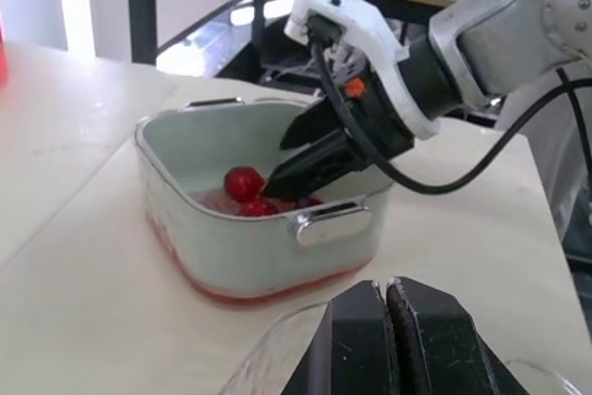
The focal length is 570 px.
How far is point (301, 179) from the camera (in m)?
0.373
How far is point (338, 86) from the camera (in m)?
0.327
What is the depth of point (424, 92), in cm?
31.7
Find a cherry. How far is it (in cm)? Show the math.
Position in the image: (245, 183)
Endpoints: (230, 170), (258, 197)
Size in the image = √((258 - 230)² + (197 - 170)²) = 39 px
Actual size ≈ 2.8 cm
Distance = focal length · actual size / size in the image = 570 · 2.8 / 39 = 40.9 cm
